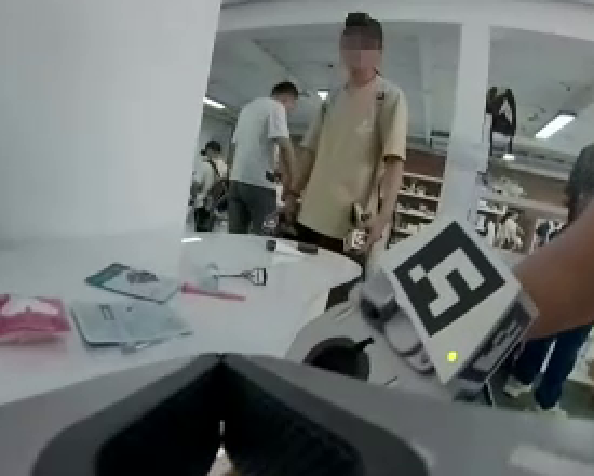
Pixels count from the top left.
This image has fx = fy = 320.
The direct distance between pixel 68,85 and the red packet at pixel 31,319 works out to 52.3 cm.
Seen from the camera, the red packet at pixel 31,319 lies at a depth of 28.5 cm.
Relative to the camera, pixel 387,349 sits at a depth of 22.0 cm.
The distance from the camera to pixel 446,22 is 217.7 cm.
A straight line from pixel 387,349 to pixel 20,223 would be 69.0 cm long.
